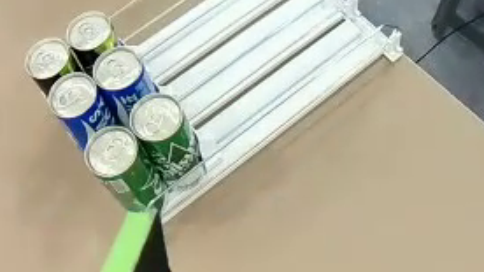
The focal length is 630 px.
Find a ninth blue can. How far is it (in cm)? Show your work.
Location: (123, 78)
Opposite edges: (107, 53), (136, 101)
Span in the image = √((136 - 107)² + (101 - 53)²) = 56 px
Physical span ≈ 5.8 cm
Depth = focal length × physical span / span in the image = 630 × 5.8 / 56 = 65.2 cm
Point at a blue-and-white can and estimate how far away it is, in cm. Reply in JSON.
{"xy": [76, 100], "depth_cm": 59.1}
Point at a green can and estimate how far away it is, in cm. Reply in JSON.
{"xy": [116, 160], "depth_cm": 55.9}
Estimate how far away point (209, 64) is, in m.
0.775
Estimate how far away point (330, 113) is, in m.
0.741
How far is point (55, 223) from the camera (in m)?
0.667
